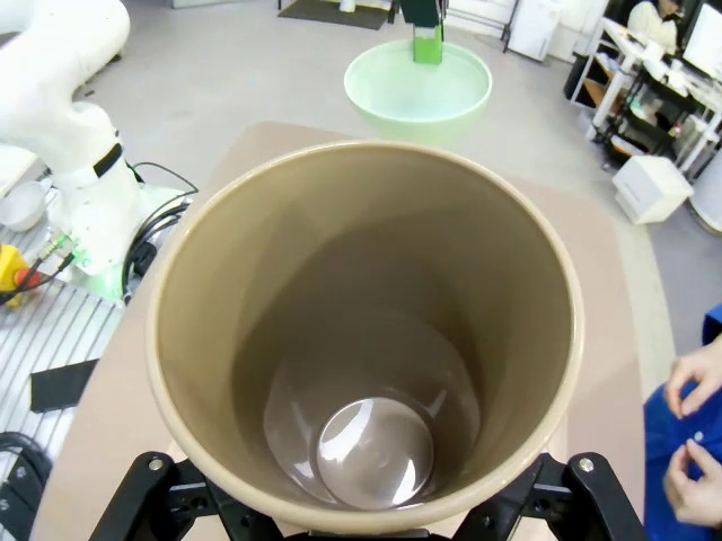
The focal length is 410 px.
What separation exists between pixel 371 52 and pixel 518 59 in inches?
135.00

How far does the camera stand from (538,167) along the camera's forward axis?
210.3 centimetres

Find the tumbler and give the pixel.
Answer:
(362, 337)

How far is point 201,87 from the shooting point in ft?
7.133

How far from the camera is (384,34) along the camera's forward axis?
287.3 cm

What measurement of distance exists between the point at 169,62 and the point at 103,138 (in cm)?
254.3

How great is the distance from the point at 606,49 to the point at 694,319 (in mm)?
1936

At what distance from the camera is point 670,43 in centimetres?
186.5

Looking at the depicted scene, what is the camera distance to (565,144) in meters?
2.290

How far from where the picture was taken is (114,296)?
0.540m

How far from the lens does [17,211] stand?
55.6 cm

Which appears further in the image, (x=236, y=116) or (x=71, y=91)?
(x=236, y=116)

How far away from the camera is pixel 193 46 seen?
250.6 centimetres

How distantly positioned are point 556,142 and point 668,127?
2.521 ft

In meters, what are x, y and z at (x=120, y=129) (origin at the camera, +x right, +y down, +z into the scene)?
(-1.371, -0.842, 1.890)

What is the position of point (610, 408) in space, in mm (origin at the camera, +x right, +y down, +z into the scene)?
(273, 143, 384)

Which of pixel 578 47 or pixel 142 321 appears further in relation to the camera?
pixel 578 47

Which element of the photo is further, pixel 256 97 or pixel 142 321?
pixel 256 97
